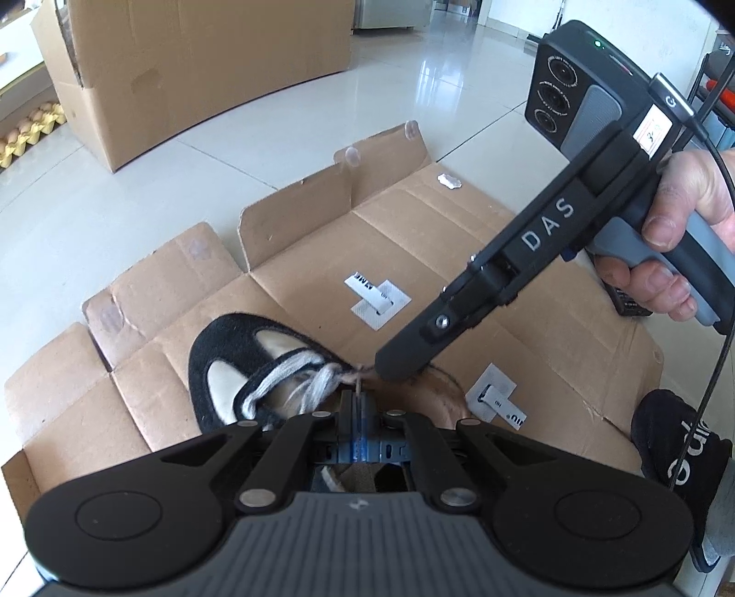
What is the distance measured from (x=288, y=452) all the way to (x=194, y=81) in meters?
0.560

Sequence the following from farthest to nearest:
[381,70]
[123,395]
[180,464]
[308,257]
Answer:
1. [381,70]
2. [308,257]
3. [123,395]
4. [180,464]

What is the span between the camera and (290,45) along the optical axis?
47.8 centimetres

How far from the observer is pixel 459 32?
1.327 m

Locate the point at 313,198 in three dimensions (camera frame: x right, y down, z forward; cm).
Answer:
(-4.0, -10.7, 29.6)

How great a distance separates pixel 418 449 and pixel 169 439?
206 mm

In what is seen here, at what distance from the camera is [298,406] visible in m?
0.160

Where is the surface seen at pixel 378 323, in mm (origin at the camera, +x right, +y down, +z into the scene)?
(17, 5, 277)

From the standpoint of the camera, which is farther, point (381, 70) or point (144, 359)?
point (381, 70)

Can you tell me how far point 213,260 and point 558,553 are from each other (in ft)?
0.995

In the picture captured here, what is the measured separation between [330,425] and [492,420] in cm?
17.2

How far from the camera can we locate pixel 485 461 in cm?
7.4

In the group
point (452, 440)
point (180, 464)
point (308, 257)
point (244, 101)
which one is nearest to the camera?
point (180, 464)

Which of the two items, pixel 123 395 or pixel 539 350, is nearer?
pixel 123 395

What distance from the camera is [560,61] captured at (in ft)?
0.329

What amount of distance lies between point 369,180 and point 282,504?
350 millimetres

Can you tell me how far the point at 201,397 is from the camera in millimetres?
187

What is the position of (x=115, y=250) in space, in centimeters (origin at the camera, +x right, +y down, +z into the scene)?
(-27.1, -7.4, 30.7)

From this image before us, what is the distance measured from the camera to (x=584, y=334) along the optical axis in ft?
0.945

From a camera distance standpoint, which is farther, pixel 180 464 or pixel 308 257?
pixel 308 257

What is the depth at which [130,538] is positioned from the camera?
0.040 metres

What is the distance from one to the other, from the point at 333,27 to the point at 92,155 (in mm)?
533

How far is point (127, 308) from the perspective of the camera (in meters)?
0.241
